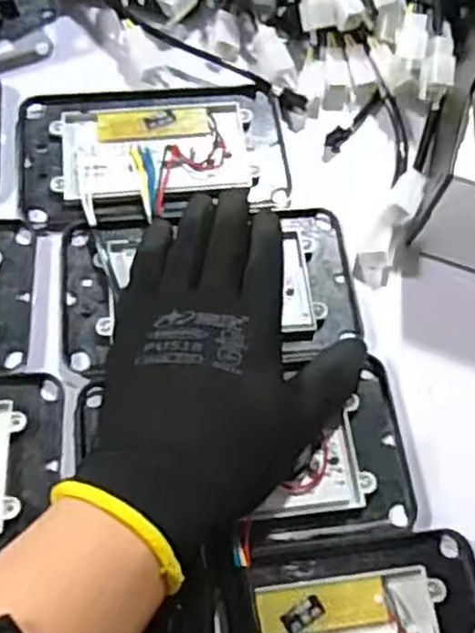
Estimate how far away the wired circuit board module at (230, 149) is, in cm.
43.3
